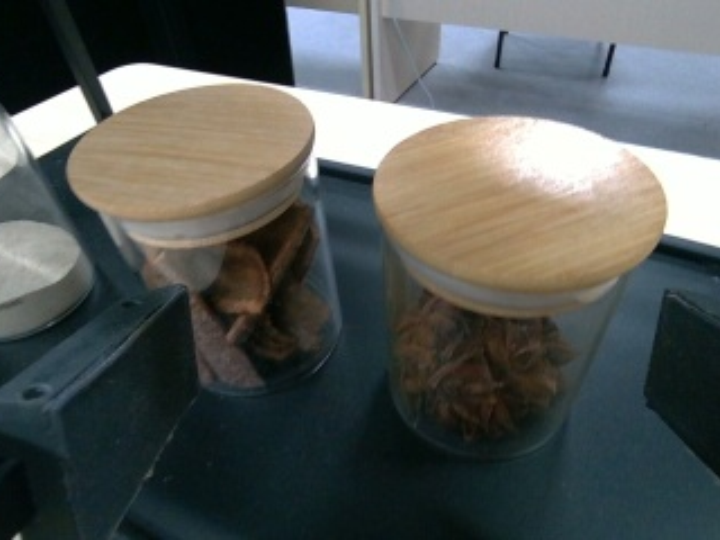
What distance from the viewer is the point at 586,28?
1293 millimetres

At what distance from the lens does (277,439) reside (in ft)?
0.542

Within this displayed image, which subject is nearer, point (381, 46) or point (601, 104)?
point (381, 46)

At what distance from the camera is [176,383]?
0.256 ft

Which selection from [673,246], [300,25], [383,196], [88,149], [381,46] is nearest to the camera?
[383,196]

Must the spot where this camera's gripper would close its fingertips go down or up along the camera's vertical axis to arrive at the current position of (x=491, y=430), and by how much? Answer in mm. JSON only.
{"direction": "down", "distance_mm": 41}

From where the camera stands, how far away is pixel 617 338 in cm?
18.5

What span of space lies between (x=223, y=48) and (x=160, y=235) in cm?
136.4

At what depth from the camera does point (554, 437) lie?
15.9 centimetres

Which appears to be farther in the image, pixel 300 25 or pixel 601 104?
pixel 300 25

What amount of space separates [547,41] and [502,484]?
244.9cm

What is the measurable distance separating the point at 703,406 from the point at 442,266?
0.050m

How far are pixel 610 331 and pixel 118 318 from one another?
0.177 m

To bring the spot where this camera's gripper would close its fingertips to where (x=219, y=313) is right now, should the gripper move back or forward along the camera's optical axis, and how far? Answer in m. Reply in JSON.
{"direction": "forward", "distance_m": 0.037}

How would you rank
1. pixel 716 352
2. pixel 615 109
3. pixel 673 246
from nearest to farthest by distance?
pixel 716 352
pixel 673 246
pixel 615 109

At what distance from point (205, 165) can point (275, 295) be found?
46 mm

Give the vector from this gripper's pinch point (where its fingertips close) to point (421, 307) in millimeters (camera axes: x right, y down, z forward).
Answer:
(4, 3, 9)

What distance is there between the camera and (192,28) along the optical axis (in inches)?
50.44

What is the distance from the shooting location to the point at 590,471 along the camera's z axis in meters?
0.150

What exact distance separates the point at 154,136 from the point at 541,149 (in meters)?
0.106

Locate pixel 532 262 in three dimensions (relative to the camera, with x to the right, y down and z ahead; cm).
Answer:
(3.4, -0.2, 9.7)

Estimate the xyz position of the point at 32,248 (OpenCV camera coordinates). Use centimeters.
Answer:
(-12.5, -0.8, 18.9)

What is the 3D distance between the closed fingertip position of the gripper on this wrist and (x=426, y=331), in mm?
18

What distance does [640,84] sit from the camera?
1840mm

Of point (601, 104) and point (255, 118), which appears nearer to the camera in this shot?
point (255, 118)

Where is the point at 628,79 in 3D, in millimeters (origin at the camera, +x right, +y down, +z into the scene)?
(1053, -745, 1876)

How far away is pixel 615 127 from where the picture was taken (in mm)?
1621
